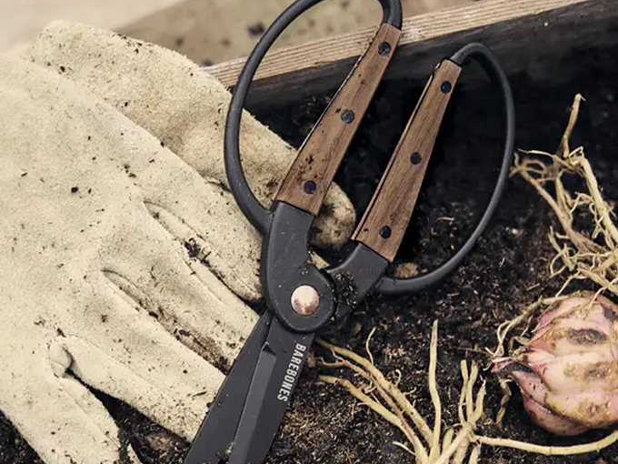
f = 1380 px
Q1. Can I get the width of the wooden scissor handle at pixel (406, 166)?
A1. roughly 1.5 centimeters

Q2. I need the length of the wooden scissor handle at pixel (406, 166).
A2. About 8.5 centimeters.

